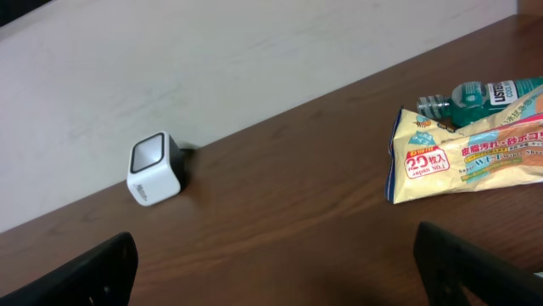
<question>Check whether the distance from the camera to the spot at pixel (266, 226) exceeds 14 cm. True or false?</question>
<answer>True.</answer>
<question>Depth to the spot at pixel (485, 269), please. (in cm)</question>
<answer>6.3 cm.</answer>
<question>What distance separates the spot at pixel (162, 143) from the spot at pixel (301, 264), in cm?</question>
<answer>35.2 cm.</answer>
